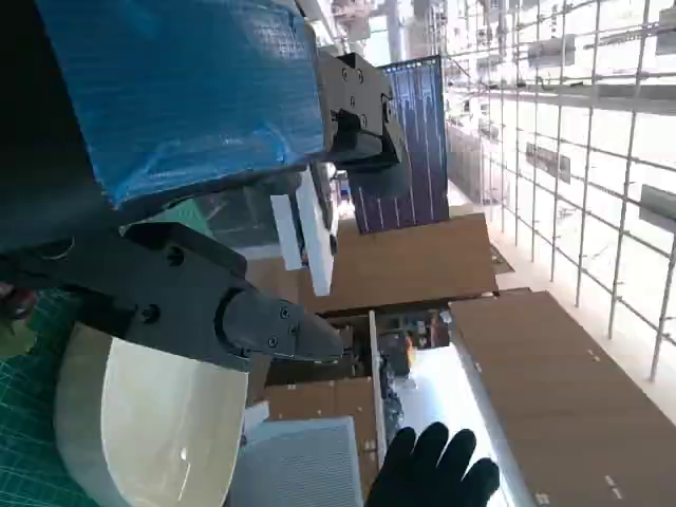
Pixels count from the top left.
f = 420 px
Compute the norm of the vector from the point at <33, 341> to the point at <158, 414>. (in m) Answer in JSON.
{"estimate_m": 0.168}
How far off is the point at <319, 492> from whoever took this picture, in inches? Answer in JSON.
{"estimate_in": 44.4}
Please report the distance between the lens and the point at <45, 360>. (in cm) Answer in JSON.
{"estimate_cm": 28.8}
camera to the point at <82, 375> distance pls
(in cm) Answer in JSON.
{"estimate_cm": 25.6}
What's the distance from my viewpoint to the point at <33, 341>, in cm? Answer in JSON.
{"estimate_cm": 24.4}
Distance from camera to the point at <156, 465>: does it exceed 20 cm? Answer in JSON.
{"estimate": true}
